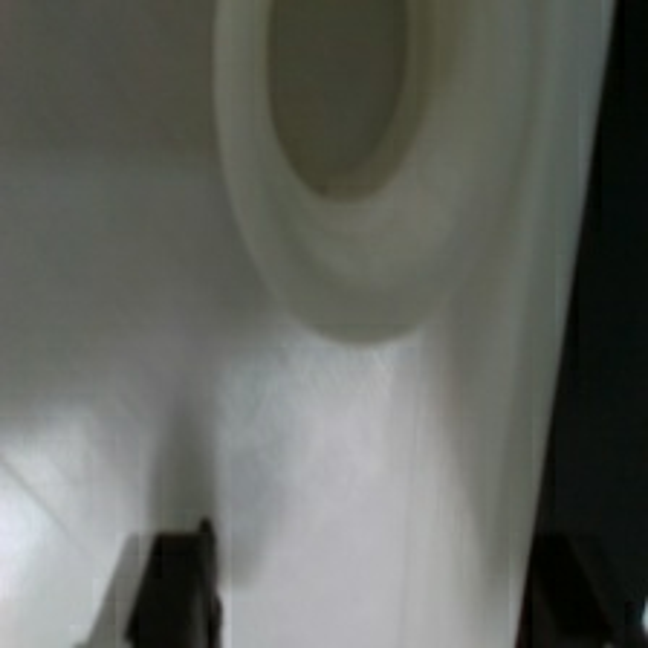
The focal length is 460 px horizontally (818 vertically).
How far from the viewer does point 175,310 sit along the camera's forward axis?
0.077 metres

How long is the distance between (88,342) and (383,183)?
0.051 m

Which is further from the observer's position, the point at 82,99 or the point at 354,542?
the point at 354,542

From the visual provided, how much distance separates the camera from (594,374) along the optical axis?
0.324ft

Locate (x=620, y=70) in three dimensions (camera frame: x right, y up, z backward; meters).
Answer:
(0.054, 0.026, -0.084)

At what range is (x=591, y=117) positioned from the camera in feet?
0.273

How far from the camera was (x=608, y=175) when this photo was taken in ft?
0.290

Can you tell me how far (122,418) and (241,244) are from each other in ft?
0.089

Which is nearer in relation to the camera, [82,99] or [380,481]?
[82,99]

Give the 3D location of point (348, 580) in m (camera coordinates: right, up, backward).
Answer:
(0.004, -0.031, -0.097)

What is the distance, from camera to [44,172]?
0.228 feet

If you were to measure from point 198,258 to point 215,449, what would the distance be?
21 mm

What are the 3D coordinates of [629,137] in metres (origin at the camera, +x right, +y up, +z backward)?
(0.057, 0.019, -0.087)

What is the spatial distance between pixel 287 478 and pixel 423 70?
0.160 ft

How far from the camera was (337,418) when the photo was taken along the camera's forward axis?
8.8cm

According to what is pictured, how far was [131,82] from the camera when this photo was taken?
0.069 meters

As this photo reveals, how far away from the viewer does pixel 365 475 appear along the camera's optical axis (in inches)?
3.61

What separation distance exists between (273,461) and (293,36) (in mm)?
43

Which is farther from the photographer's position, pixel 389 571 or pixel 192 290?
pixel 389 571

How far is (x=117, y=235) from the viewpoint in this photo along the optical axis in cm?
7.3

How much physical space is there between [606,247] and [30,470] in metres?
0.110
